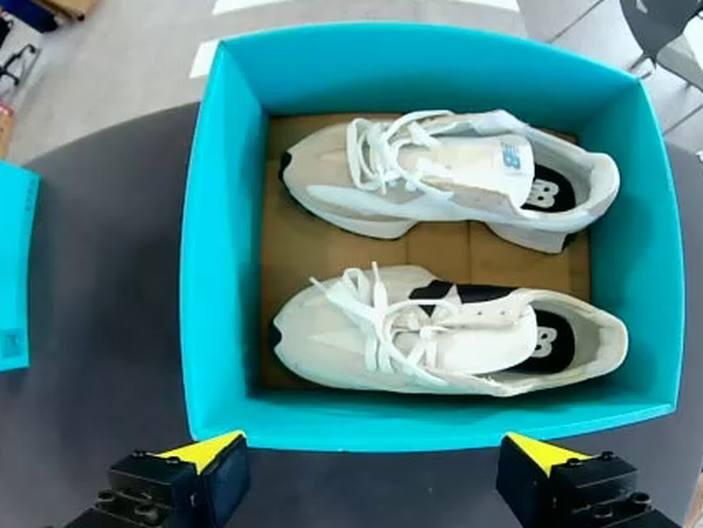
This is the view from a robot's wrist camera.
Query: Depth to the surface at column 610, row 420, please. I need it in millimetres.
Result: 179
Query: Which one is closer up, the surface at column 249, row 37 or the surface at column 403, row 94?
Result: surface at column 249, row 37
Query: Which is the more distant of the surface at column 137, row 100 and the surface at column 558, row 184?
Result: surface at column 137, row 100
Query: Tell me the distance between the camera and the surface at column 612, row 503. I need it in millimetres.
Result: 50
Query: Give me the depth of the surface at column 437, row 342. I need it in millimetres.
Result: 238
Query: How far would I have to move to get from the surface at column 612, row 503 to the surface at column 137, row 100 in a straight line (millimetres)?
Result: 1801
